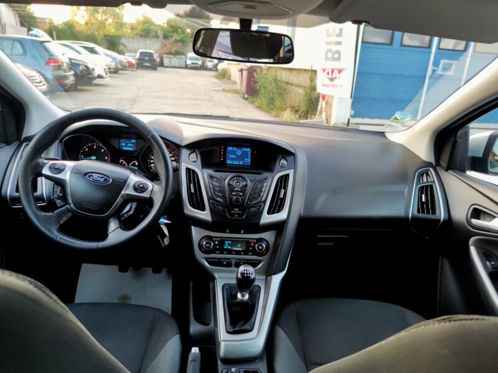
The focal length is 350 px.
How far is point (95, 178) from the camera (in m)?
0.86
